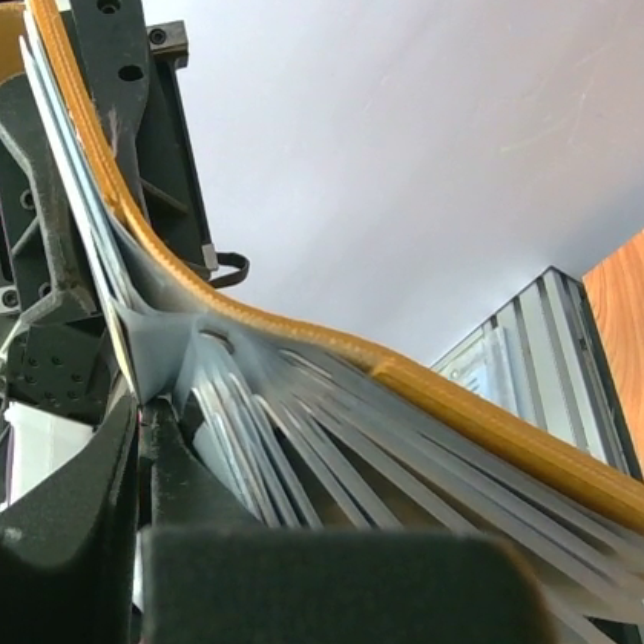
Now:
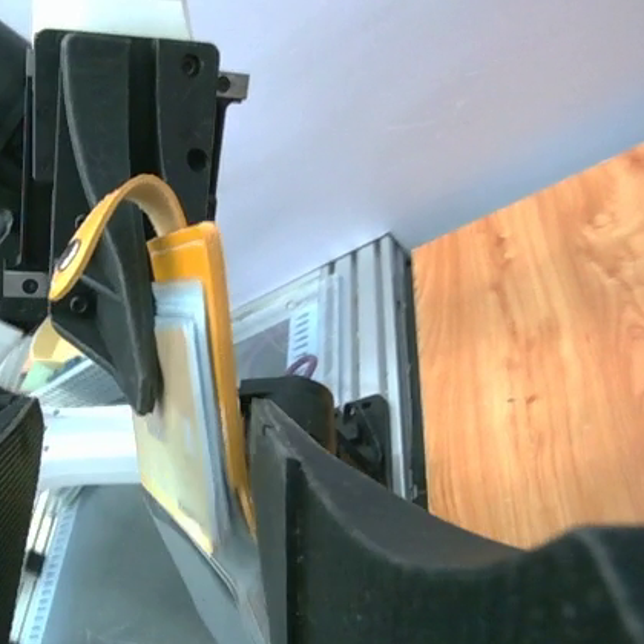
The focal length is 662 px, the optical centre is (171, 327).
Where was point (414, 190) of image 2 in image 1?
[564, 209]
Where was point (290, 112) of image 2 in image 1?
[388, 165]
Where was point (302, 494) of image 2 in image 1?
on the gripper
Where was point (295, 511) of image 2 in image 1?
on the gripper
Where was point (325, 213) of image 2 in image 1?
[466, 263]
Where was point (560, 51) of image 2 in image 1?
out of view
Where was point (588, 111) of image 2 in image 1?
out of view
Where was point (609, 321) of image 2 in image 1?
out of view
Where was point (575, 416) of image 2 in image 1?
out of view
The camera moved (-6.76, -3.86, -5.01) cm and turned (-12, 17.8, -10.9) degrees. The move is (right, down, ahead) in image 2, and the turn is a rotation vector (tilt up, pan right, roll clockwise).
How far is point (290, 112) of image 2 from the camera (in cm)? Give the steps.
In image 1: (388, 165)
Lens distortion: small
Without the rotation = (388, 165) rotated by (12, -17.8, 10.9) degrees = (223, 49)
Shift in x = 223 − 290 = -67 px
Pixels from centre = 223 − 171 = 52 px
Depth = (focal length × move right − pixels from centre × move ahead) / shift = (662 × (-6.76) − 52 × (-5.01)) / (-67) = (-4475.12 − (-260.52)) / (-67) = -4214.6 / (-67) = 62.9 cm
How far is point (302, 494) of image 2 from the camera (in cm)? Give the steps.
In image 1: it moves with the camera, so can't triangulate
Depth by eye ≈ 9.3 cm
